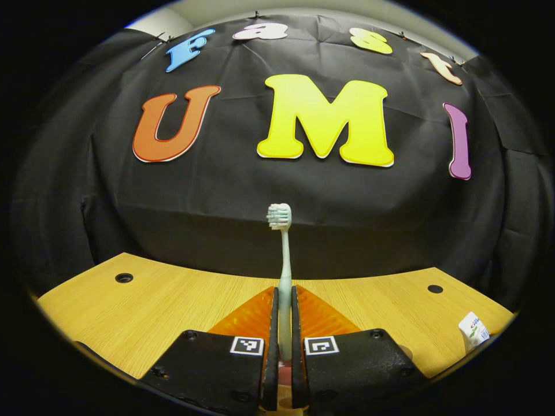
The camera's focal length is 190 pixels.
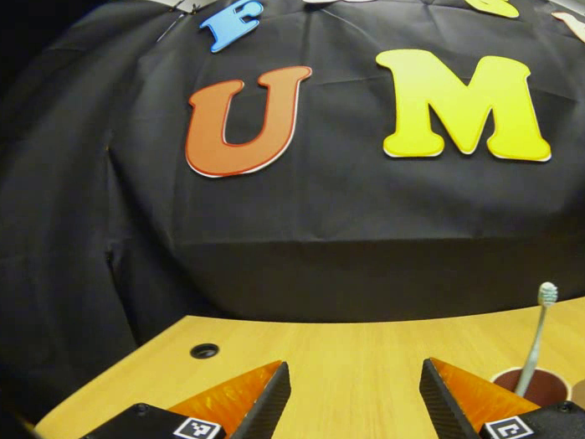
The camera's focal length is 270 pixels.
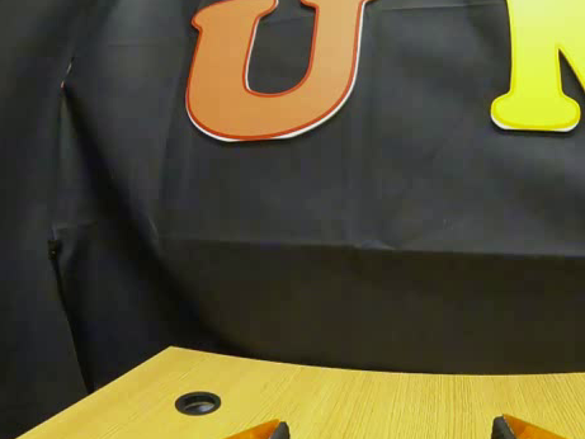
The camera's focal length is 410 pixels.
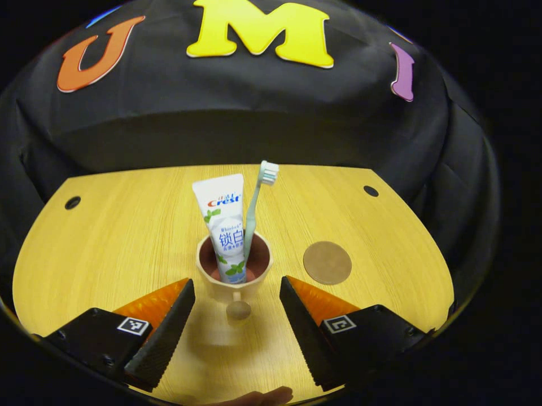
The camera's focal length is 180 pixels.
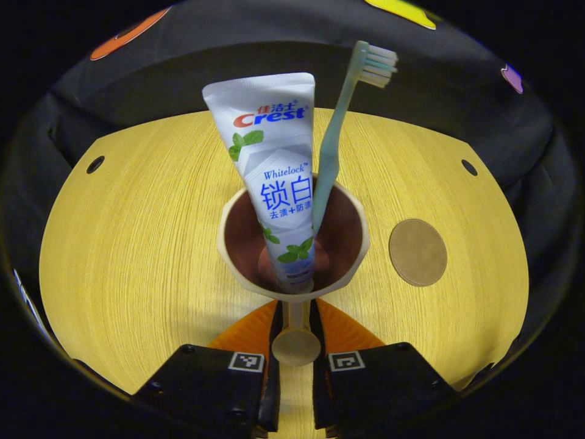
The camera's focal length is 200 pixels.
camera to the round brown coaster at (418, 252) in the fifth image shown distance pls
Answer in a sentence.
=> From where the picture was taken, the round brown coaster at (418, 252) in the fifth image shown is about 19.3 cm away.
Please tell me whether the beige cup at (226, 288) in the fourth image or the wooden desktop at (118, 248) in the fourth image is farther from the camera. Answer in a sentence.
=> Comparing how far the beige cup at (226, 288) in the fourth image and the wooden desktop at (118, 248) in the fourth image are from the camera, the farther is the wooden desktop.
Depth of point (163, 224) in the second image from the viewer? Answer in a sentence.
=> Looking through the camera, point (163, 224) in the second image is about 56.9 cm away.
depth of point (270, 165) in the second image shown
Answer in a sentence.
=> In camera coordinates, point (270, 165) in the second image shown has a depth of 51.9 cm.
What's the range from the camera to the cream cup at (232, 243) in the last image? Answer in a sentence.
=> The camera's distance to the cream cup at (232, 243) in the last image comes out to 10.8 cm.
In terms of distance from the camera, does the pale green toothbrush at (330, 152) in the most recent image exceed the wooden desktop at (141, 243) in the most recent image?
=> no
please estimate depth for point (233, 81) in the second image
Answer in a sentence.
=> Along the camera's viewing axis, point (233, 81) in the second image is 56.9 cm out.
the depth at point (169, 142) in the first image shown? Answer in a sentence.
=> As far as I can tell, point (169, 142) in the first image shown is 43.6 cm from the camera.
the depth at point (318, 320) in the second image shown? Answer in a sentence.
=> From where the picture was taken, point (318, 320) in the second image shown is about 49.3 cm away.
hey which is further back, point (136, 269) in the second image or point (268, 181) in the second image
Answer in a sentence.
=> Between point (136, 269) in the second image and point (268, 181) in the second image, the greater distance from the camera belongs to point (136, 269) in the second image.
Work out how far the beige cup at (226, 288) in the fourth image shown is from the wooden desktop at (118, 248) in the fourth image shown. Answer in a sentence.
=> The beige cup at (226, 288) in the fourth image shown and the wooden desktop at (118, 248) in the fourth image shown are 21.8 cm apart.
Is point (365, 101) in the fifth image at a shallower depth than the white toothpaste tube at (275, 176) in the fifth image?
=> no
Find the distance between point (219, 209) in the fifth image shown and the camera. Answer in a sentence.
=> Point (219, 209) in the fifth image shown sits 21.0 cm from the camera.
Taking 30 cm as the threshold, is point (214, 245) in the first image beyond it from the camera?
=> yes
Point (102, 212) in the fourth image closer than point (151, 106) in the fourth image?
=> yes
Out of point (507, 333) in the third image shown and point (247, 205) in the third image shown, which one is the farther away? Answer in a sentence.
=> Between point (507, 333) in the third image shown and point (247, 205) in the third image shown, the object deeper in the scene is point (247, 205) in the third image shown.
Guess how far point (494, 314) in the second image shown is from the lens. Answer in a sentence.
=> Point (494, 314) in the second image shown is at a depth of 37.7 cm.
